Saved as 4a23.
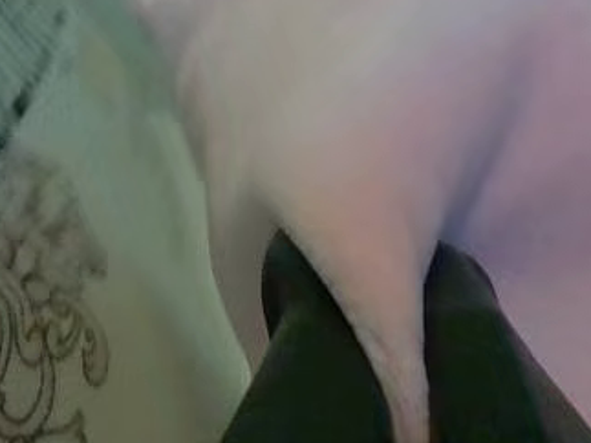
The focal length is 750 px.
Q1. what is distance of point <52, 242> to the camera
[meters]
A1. 0.280 meters.

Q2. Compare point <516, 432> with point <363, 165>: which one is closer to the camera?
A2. Point <516, 432>.

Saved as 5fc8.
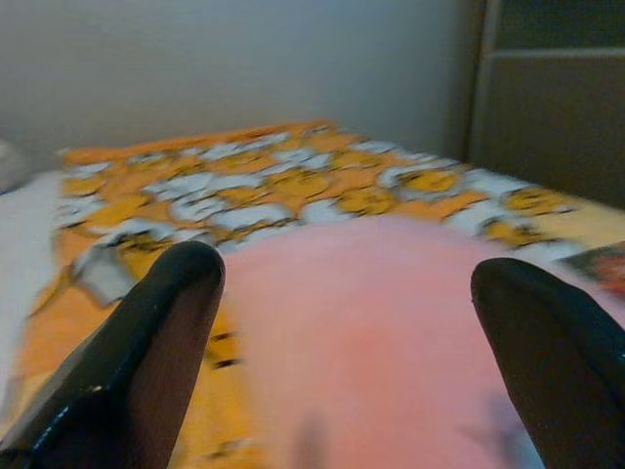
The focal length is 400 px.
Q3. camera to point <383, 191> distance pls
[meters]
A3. 0.753 meters.

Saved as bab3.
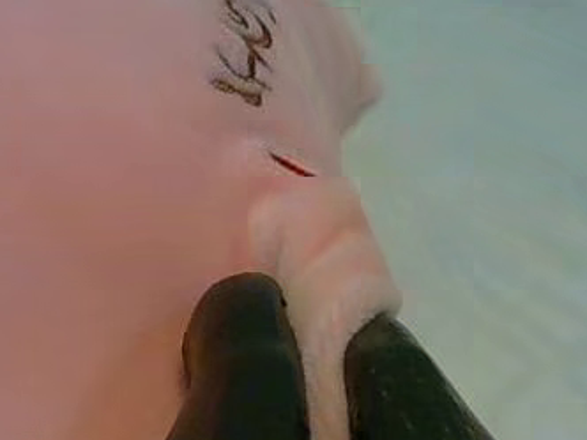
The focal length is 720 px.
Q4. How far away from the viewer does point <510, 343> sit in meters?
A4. 0.381 meters.

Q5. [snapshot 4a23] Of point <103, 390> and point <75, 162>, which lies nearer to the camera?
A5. Point <103, 390>.

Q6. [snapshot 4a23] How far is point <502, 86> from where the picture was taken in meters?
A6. 0.105 meters.

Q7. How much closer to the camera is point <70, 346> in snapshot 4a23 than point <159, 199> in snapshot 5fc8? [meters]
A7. 0.514 meters.

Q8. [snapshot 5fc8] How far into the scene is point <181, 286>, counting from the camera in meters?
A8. 0.079 meters.

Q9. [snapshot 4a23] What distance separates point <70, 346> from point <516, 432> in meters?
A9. 0.214 meters.

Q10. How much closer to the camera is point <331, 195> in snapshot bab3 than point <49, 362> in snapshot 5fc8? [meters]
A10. 0.267 meters.

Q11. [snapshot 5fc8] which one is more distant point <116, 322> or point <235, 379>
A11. Point <235, 379>.

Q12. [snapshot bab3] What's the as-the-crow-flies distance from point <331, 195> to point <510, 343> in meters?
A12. 0.296 meters.

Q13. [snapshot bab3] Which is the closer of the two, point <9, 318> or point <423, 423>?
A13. Point <423, 423>.

